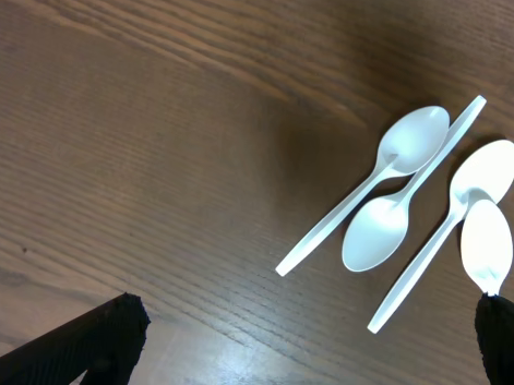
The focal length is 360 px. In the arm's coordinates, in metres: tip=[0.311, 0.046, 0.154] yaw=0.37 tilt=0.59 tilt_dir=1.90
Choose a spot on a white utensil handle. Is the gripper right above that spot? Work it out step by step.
White utensil handle: at (407, 280)
Going straight down, the gripper lands at: (298, 266)
Gap right in the image ≈ 0.079 m
Gap up in the image ≈ -0.010 m
Image right, in the arm's axes = (cos(yaw), sin(yaw)) = (cos(0.37), sin(0.37)) = (0.932, 0.362)
Image up, in the arm's axes = (-sin(yaw), cos(yaw)) = (-0.362, 0.932)
Move = gap right × image right + gap up × image up = 0.079 × (0.932, 0.362) + (-0.010) × (-0.362, 0.932) = (0.077, 0.019) m
Target = tip + move = (0.311, 0.046) + (0.077, 0.019) = (0.388, 0.065) m
Length of the move = √(0.077² + 0.019²) = 0.079 m
Lined up (within 0.02 m)? 0.079 ≥ 0.02, so no
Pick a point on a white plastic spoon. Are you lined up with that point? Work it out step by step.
White plastic spoon: at (487, 241)
Going straight down, the gripper lands at: (298, 266)
Gap right in the image ≈ 0.134 m
Gap up in the image ≈ 0.019 m
Image right, in the arm's axes = (cos(yaw), sin(yaw)) = (cos(0.37), sin(0.37)) = (0.932, 0.362)
Image up, in the arm's axes = (-sin(yaw), cos(yaw)) = (-0.362, 0.932)
Move = gap right × image right + gap up × image up = 0.134 × (0.932, 0.362) + 0.019 × (-0.362, 0.932) = (0.118, 0.066) m
Target = tip + move = (0.311, 0.046) + (0.118, 0.066) = (0.429, 0.112) m
Length of the move = √(0.118² + 0.066²) = 0.135 m
Lined up (within 0.02 m)? 0.135 ≥ 0.02, so no
